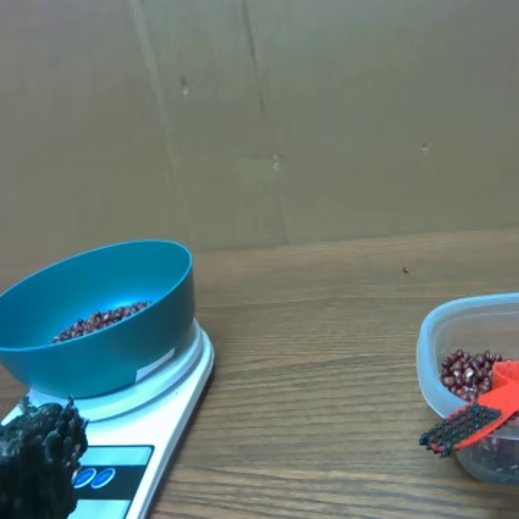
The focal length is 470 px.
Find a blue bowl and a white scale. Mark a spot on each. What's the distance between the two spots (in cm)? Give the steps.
Blue bowl: pixel (127, 273), depth ≈ 45.4 cm
White scale: pixel (140, 417), depth ≈ 34.4 cm
Gap in the image plane ≈ 11.6 cm
Depth gap = 45.4 - 34.4 = 11.0 cm
Distance = √(gap in the image plane² + depth gap²) = √(11.6² + 11.0²) = 16.0 cm
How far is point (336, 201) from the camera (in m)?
0.620
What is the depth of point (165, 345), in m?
0.357
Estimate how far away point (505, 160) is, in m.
0.560
